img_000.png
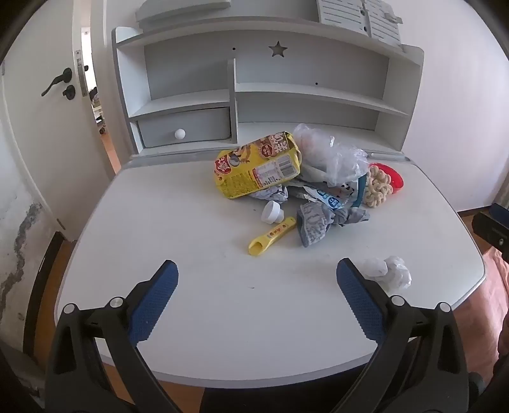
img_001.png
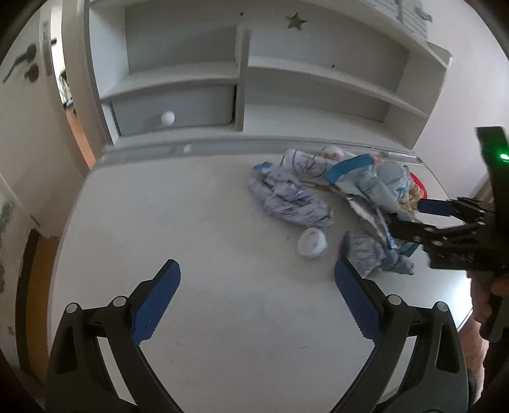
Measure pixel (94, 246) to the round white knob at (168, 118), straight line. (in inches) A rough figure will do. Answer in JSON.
{"value_in": 9}
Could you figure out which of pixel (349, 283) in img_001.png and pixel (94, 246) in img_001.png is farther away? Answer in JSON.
{"value": "pixel (94, 246) in img_001.png"}
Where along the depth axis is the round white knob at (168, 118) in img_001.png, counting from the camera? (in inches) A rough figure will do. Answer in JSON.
{"value_in": 11}
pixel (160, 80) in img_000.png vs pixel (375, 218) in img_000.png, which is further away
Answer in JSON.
{"value": "pixel (160, 80) in img_000.png"}
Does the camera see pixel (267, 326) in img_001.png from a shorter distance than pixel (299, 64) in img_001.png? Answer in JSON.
{"value": true}
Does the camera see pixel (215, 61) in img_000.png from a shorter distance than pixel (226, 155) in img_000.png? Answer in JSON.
{"value": false}
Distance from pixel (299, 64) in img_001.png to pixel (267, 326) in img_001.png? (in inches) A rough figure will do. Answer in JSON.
{"value_in": 17}
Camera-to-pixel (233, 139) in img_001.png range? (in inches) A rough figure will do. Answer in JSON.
{"value_in": 13}
